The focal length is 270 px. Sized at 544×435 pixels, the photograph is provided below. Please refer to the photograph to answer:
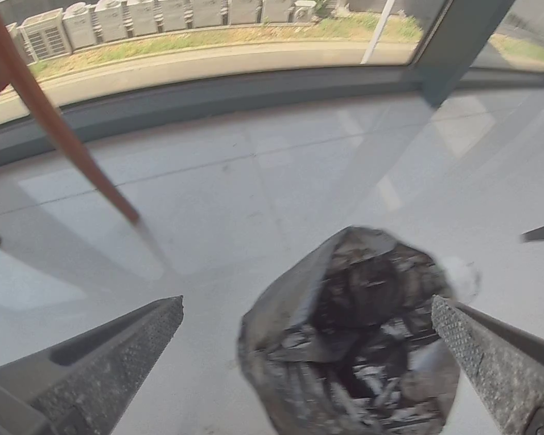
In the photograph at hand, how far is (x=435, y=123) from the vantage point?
2.494 ft

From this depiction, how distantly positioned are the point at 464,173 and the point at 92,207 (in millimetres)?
989

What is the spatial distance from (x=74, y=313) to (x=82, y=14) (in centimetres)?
57.5

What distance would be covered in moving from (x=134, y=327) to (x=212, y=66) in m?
0.68

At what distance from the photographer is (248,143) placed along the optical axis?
632mm

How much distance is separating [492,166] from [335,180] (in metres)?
0.61

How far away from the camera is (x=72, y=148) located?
0.29 m

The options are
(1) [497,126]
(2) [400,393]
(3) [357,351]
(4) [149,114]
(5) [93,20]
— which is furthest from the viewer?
(1) [497,126]

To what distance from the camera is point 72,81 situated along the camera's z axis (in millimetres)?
503

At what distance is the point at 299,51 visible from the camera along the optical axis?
637 millimetres

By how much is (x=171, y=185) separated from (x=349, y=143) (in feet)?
1.49

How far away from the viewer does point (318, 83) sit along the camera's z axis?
677 millimetres

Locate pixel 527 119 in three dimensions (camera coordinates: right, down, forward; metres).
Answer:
(1.228, -0.425, 0.895)

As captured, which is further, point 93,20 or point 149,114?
point 149,114

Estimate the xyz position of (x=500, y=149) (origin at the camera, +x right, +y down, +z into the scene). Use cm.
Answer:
(84.6, -22.5, 76.3)

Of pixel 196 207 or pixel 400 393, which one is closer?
pixel 400 393

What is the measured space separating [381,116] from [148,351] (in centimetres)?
82.5

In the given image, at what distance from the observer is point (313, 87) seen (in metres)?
0.67

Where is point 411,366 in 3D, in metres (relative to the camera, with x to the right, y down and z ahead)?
(0.140, 0.161, 0.247)

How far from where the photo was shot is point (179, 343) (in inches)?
17.84

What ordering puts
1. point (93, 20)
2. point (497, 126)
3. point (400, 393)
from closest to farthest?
point (400, 393), point (93, 20), point (497, 126)

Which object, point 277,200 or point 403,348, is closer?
point 403,348

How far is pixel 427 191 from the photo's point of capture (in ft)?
2.11
